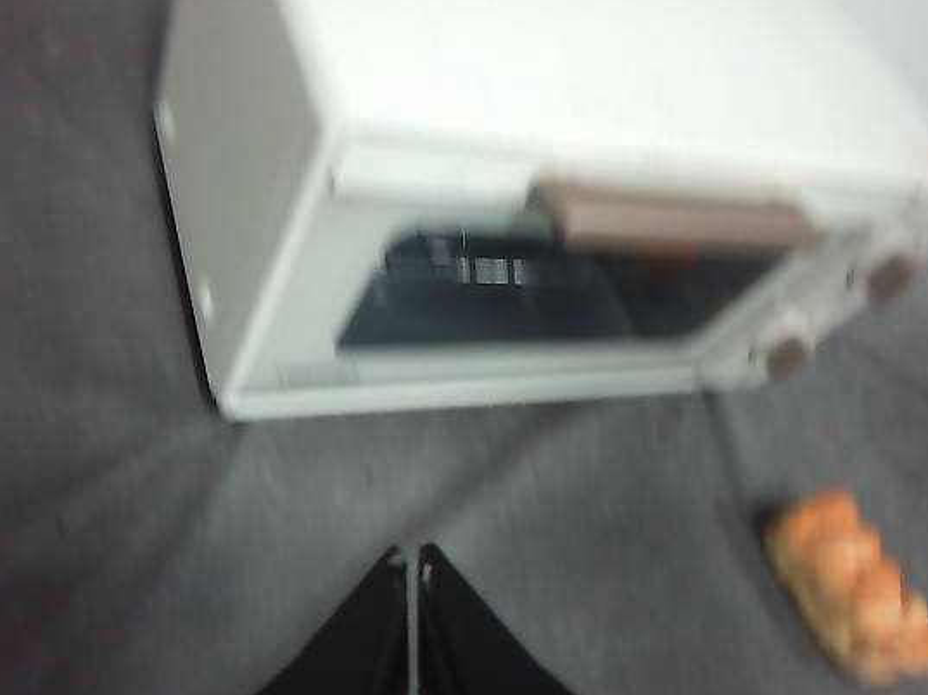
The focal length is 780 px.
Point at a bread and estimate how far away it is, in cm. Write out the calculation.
Location: (854, 590)
Endpoints: (806, 621), (898, 565)
Apparent span = sqrt((898 - 806)^2 + (621 - 565)^2) = 108 px
True span ≈ 5.8 cm
Depth = focal length * true span / apparent span = 780 * 5.8 / 108 = 41.9 cm
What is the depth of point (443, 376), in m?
0.395
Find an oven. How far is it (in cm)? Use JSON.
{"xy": [540, 192], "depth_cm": 27.5}
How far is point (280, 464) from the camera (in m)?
0.388
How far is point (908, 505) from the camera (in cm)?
56.5
